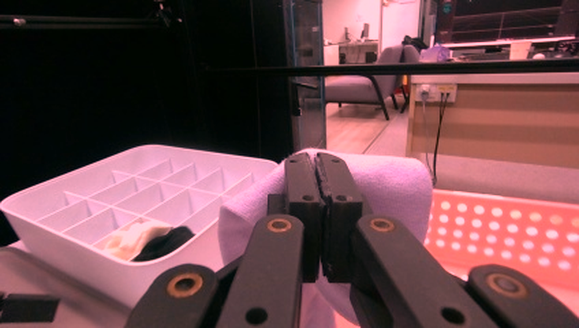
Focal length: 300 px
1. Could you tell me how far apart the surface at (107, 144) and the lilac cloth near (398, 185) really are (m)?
1.39 m.
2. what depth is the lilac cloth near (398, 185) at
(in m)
0.11 m.
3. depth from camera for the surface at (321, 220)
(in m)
0.08 m.
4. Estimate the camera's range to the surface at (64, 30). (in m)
1.04 m.
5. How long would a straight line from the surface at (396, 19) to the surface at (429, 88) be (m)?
3.27 m.
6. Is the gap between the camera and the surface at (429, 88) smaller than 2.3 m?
Yes.
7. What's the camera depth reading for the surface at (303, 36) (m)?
1.60 m.
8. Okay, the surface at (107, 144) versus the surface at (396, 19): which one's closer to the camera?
The surface at (107, 144).
